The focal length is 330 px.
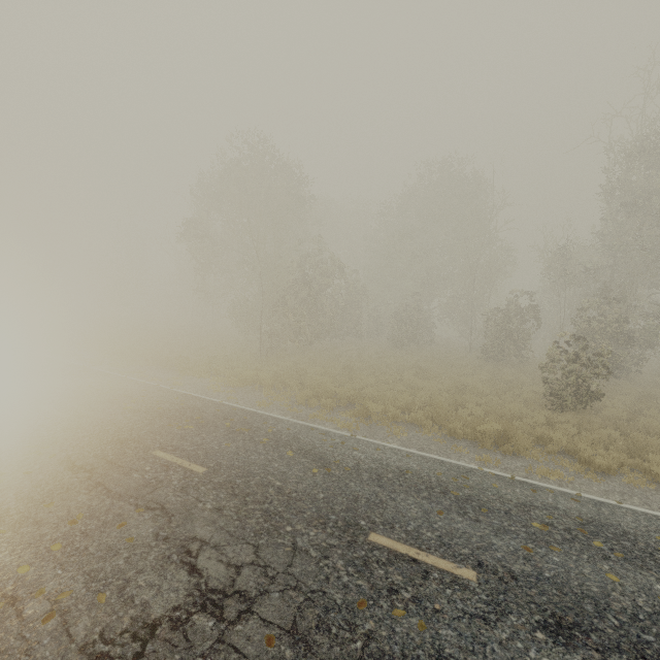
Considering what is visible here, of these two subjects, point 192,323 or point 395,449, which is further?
point 192,323

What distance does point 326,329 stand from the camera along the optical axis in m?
23.0

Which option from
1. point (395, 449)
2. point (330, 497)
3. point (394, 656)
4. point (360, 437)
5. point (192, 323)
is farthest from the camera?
point (192, 323)

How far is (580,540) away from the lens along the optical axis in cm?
532

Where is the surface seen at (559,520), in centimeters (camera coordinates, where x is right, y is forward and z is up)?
(406, 584, -337)

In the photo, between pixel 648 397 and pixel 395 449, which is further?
pixel 648 397

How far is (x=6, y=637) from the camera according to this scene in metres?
3.42

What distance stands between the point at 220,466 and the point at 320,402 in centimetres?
573

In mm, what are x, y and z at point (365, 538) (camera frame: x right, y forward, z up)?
(540, 5012, -3171)

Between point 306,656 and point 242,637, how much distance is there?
708mm

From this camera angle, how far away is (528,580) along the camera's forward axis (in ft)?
14.6

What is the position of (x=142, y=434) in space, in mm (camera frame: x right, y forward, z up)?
(-4560, 8039, -2550)

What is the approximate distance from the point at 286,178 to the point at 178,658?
25014mm

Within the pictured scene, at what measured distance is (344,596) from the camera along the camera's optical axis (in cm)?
404

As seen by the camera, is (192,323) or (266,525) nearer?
(266,525)

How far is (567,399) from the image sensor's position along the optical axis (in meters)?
11.6

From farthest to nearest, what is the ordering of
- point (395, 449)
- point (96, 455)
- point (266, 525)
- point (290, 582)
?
point (395, 449) → point (96, 455) → point (266, 525) → point (290, 582)

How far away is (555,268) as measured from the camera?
20.8 m

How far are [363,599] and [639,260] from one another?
76.3ft

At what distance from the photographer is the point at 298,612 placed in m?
3.81

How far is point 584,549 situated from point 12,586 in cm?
786

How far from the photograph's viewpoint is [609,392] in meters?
15.3

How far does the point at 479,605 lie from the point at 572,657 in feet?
3.04
